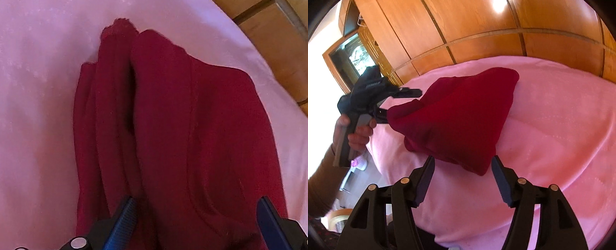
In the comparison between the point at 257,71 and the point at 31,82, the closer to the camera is the point at 31,82.
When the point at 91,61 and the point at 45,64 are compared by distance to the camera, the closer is the point at 45,64.
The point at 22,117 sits 16.7 cm from the camera.
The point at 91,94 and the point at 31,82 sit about 6.2 cm from each other.
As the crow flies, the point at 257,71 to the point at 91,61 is 39.7 cm.
